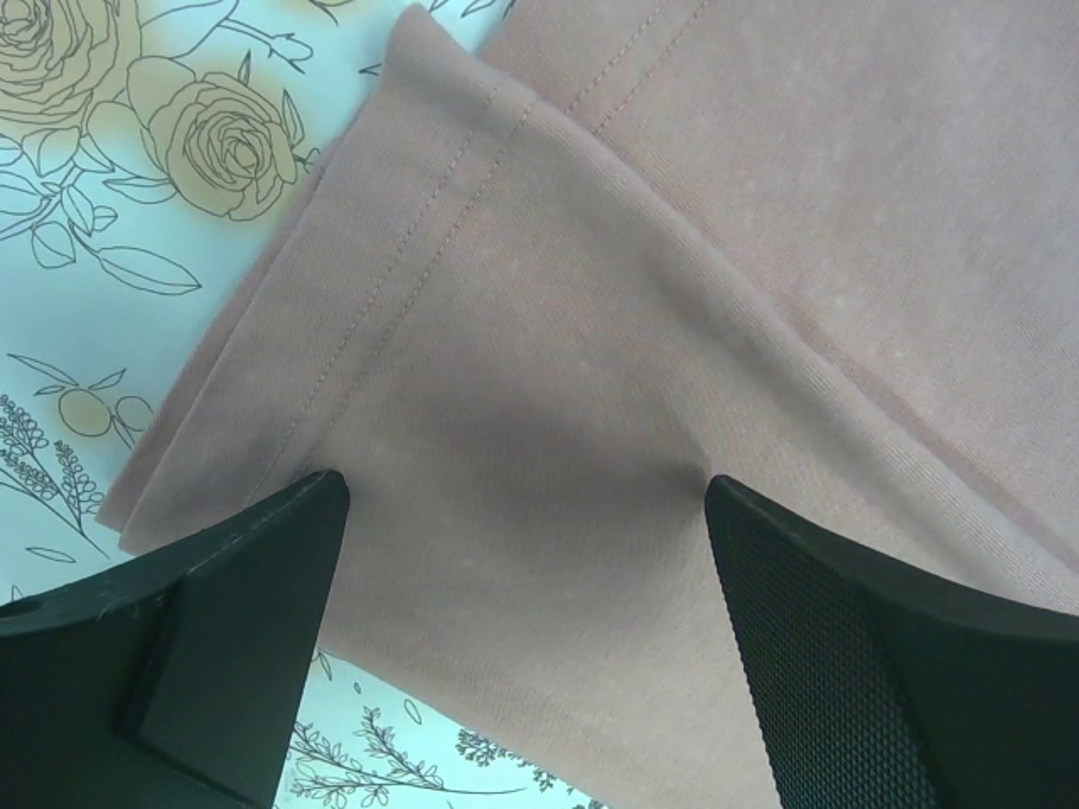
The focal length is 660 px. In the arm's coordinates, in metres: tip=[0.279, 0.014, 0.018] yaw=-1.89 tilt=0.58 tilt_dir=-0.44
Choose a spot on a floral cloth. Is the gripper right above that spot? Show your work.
Floral cloth: pixel (166, 125)
Spot straight below the gripper: (518, 481)
Gap right in the picture ~ -0.068 m
Gap up in the picture ~ 0.076 m
Picture right, in the arm's axes = (cos(yaw), sin(yaw)) = (cos(-1.89), sin(-1.89)) = (-0.314, -0.949)
Picture up, in the arm's axes = (-sin(yaw), cos(yaw)) = (0.949, -0.314)
Move = gap right * picture right + gap up * picture up = -0.068 * (-0.314, -0.949) + 0.076 * (0.949, -0.314) = (0.093, 0.041) m
Goal = tip + move = (0.279, 0.014) + (0.093, 0.041) = (0.372, 0.055) m
Length of the move = sqrt(0.093**2 + 0.041**2) = 0.102 m
Lined up (within 0.02 m)? 0.102 >= 0.02, so no
